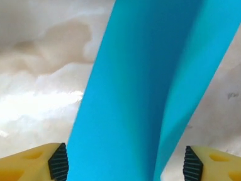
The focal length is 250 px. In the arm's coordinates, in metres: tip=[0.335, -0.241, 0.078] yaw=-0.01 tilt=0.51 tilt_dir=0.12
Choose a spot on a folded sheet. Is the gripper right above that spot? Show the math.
Folded sheet: pixel (160, 57)
Where the gripper would land: (73, 87)
Error right in the picture ≈ 0.060 m
Error up in the picture ≈ 0.009 m
Picture right, in the arm's axes = (cos(yaw), sin(yaw)) = (cos(-0.01), sin(-0.01)) = (1.000, -0.010)
Picture up, in the arm's axes = (-sin(yaw), cos(yaw)) = (0.010, 1.000)
Move = error right * picture right + error up * picture up = 0.060 * (1.000, -0.010) + 0.009 * (0.010, 1.000) = (0.060, 0.008) m
Target = tip + move = (0.335, -0.241) + (0.060, 0.008) = (0.395, -0.233) m
Length of the move = sqrt(0.060^2 + 0.008^2) = 0.061 m
Lined up (within 0.02 m)? 0.061 >= 0.02, so no
